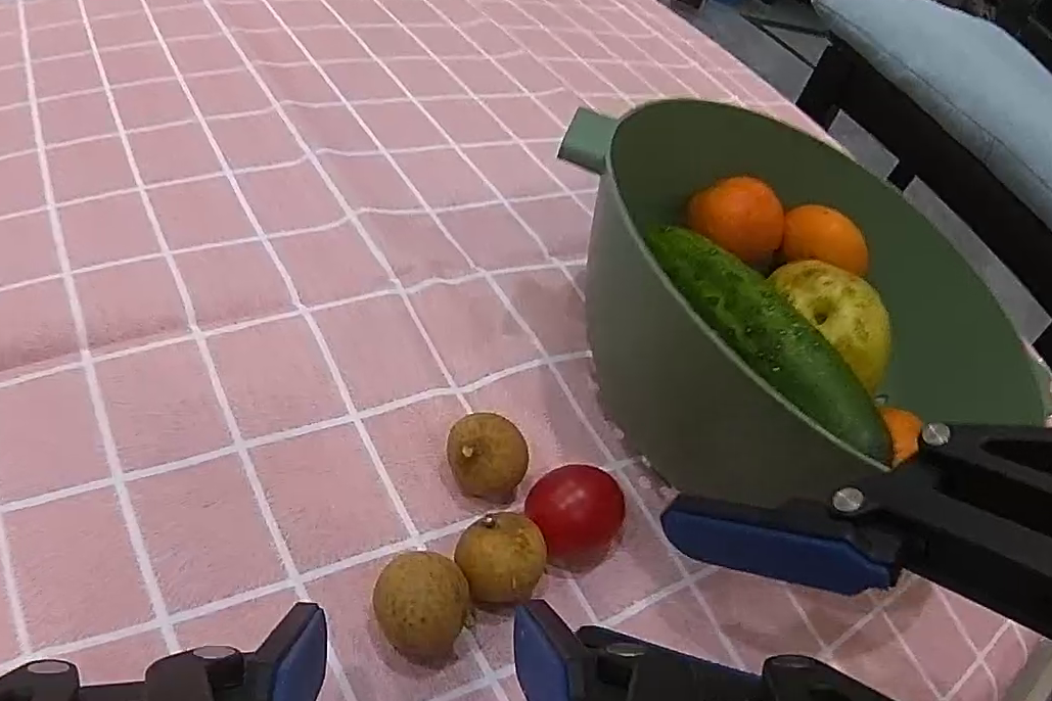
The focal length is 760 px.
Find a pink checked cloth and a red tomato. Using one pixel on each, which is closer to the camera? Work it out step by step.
Pink checked cloth: pixel (84, 325), depth ~ 24.8 cm
Red tomato: pixel (578, 505), depth ~ 22.3 cm
Depths: 22.3 < 24.8
Closer to the camera: red tomato
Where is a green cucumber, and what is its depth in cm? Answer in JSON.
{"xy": [760, 325], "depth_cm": 22.4}
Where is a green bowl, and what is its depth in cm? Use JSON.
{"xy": [680, 394], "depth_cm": 20.9}
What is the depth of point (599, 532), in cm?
22.5
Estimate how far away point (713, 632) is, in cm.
23.1
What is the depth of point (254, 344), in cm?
25.8
